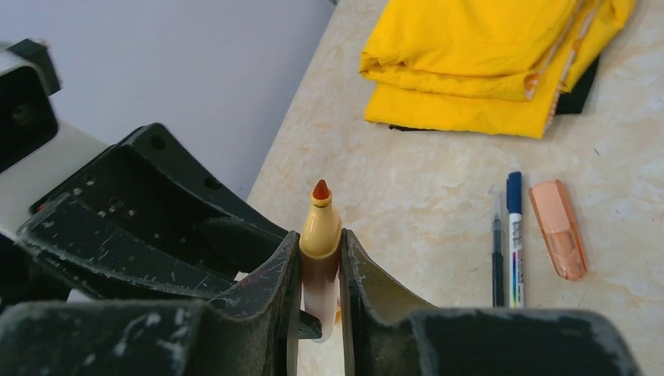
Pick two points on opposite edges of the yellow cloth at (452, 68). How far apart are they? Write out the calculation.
True size ~ 26.9 cm
Opposite edges: (359, 68), (585, 68)
Apparent size = 585 - 359 = 226 px
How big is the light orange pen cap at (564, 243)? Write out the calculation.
True size ~ 8.3 cm
Opposite edges: (543, 182), (577, 279)
Apparent size = sqrt((577 - 543)**2 + (279 - 182)**2) = 103 px
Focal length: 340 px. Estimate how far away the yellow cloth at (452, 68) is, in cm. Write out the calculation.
Depth = focal length * true size / apparent size = 340 * 26.9 / 226 = 40.5 cm
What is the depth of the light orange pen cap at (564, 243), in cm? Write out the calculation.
Depth = focal length * true size / apparent size = 340 * 8.3 / 103 = 27.4 cm
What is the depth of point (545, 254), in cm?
28.3
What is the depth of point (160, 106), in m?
0.646
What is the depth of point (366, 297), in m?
0.077
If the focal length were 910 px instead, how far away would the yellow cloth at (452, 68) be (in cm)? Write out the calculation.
Depth = focal length * true size / apparent size = 910 * 26.9 / 226 = 108.3 cm
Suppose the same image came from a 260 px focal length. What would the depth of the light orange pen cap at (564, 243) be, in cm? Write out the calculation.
Depth = focal length * true size / apparent size = 260 * 8.3 / 103 = 21.0 cm
